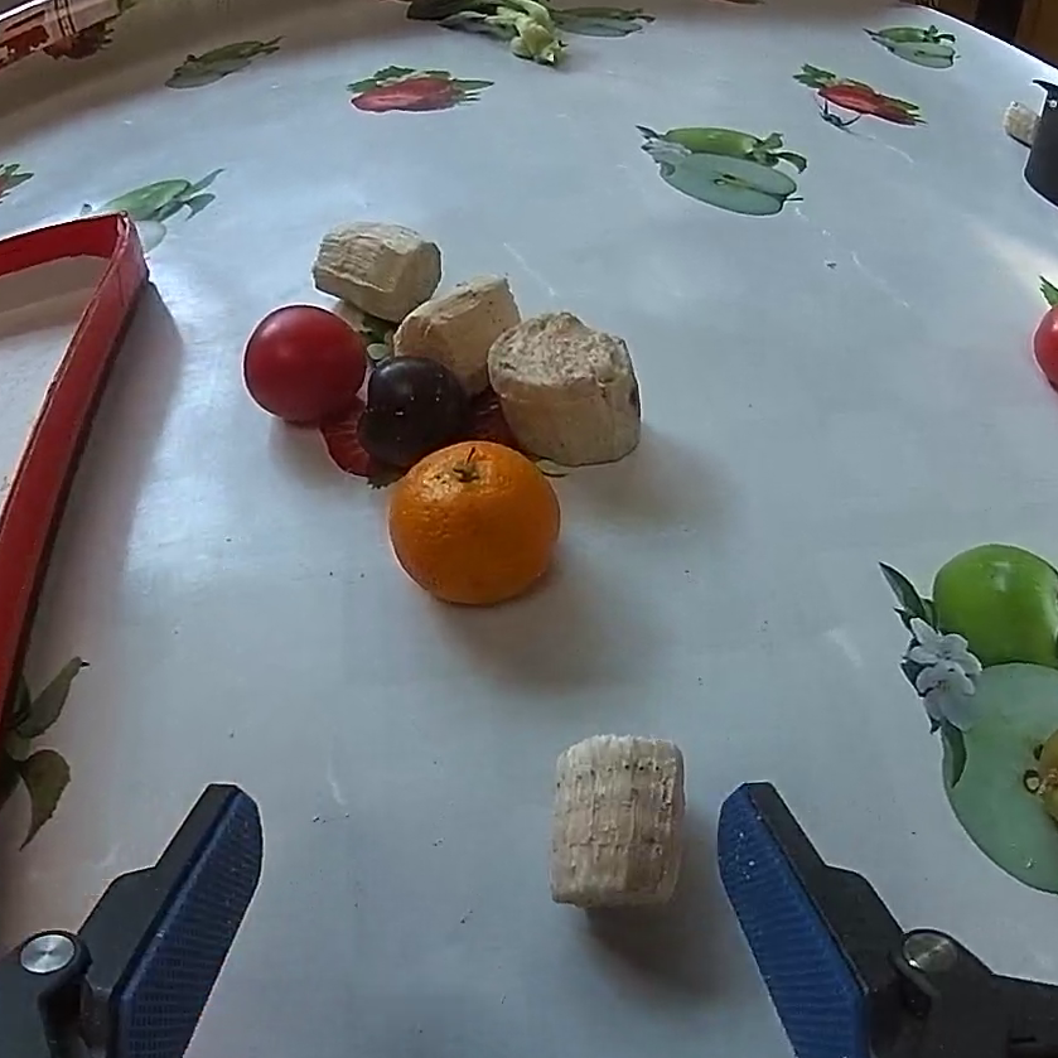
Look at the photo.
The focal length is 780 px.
Query: Ignore everything else; how wide is the orange near (473, 522) in mm? Roughly is fine.
Result: 35 mm
Query: What depth would a depth sensor at the camera report for the orange near (473, 522) in mm? Roughly is fine.
Result: 152 mm
